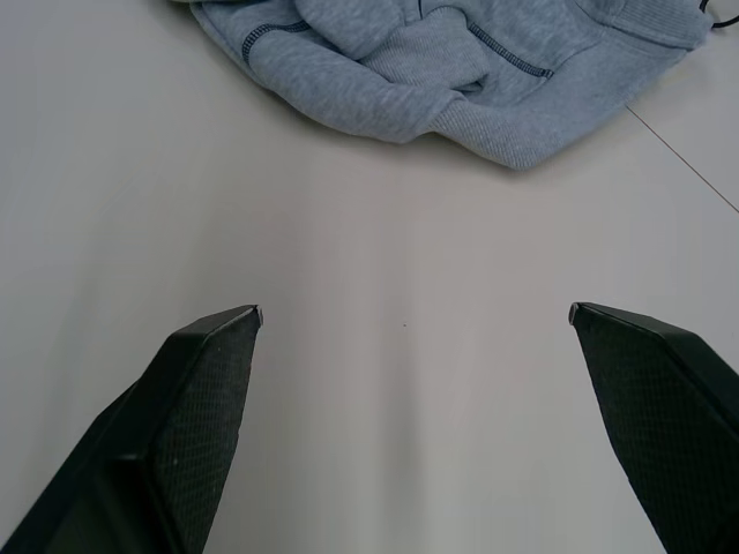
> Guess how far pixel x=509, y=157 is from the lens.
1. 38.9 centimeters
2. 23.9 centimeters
2. 23.9 centimeters
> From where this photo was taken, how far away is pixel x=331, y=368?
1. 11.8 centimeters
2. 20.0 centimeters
2. 20.0 centimeters
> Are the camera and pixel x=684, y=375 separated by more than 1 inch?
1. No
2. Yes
2. Yes
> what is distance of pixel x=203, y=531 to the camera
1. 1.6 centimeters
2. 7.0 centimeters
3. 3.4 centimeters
2. 7.0 centimeters
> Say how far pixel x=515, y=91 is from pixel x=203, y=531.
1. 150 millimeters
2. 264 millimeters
2. 264 millimeters
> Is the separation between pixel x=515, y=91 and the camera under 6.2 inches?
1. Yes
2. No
2. No
